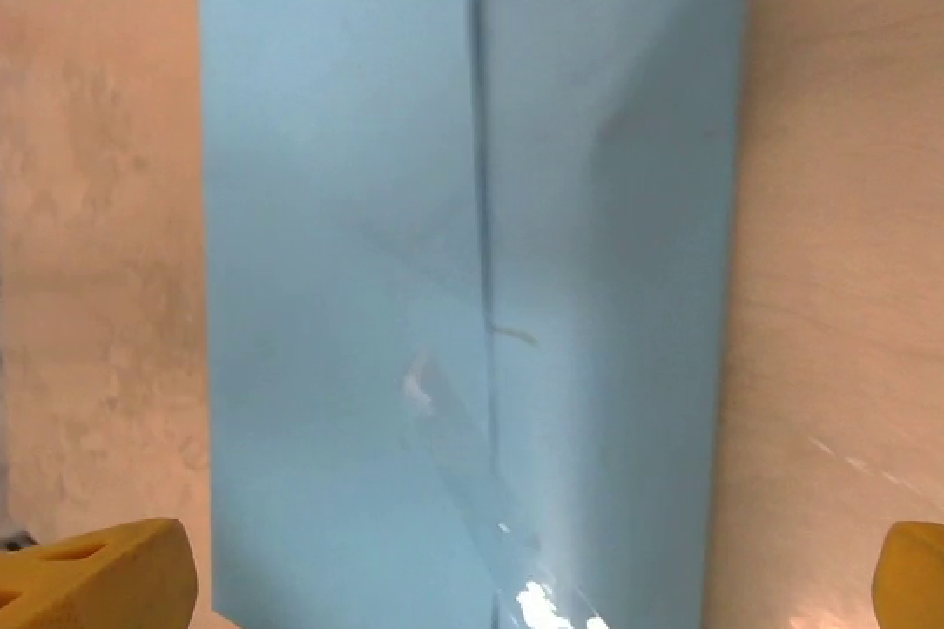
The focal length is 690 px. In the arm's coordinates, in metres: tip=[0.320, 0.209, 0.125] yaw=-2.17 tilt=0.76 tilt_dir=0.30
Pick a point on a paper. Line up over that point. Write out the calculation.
Paper: at (472, 93)
Where the gripper would land: (789, 423)
Offset right in the image ≈ -0.041 m
Offset up in the image ≈ 0.077 m
Image right, in the arm's axes = (cos(yaw), sin(yaw)) = (cos(-2.17), sin(-2.17)) = (-0.564, -0.826)
Image up, in the arm's axes = (-sin(yaw), cos(yaw)) = (0.826, -0.564)
Move = offset right × image right + offset up × image up = -0.041 × (-0.564, -0.826) + 0.077 × (0.826, -0.564) = (0.087, -0.010) m
Target = tip + move = (0.320, 0.209) + (0.087, -0.010) = (0.407, 0.199) m
Distance to move = √(0.087² + (-0.010)²) = 0.088 m
Lined up before the move (within 0.02 m)? 0.088 ≥ 0.02, so no
